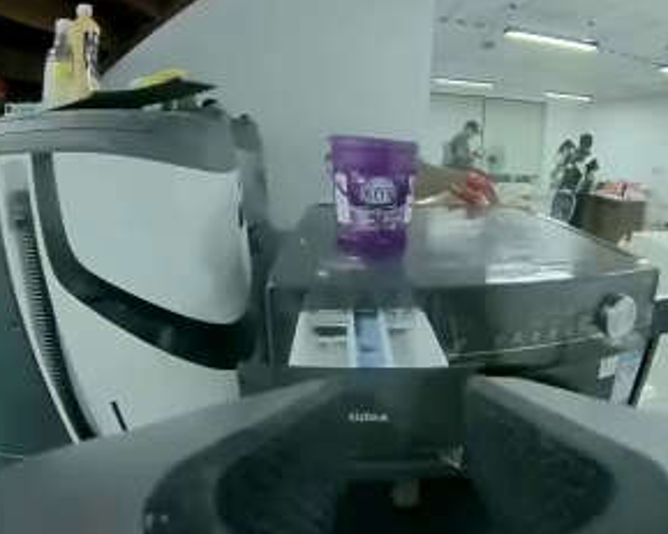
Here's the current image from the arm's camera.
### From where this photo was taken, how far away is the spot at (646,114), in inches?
Approximately 155.0 inches.

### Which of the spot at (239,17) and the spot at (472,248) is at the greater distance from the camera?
The spot at (239,17) lies farther out.

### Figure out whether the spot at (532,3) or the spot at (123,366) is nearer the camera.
The nearer one is the spot at (123,366).

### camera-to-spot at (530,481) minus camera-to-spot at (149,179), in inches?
Approximately -18.2 inches.

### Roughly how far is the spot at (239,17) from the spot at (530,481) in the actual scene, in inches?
I'd say 79.1 inches.

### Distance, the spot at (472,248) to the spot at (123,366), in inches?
Straight line: 25.3 inches.

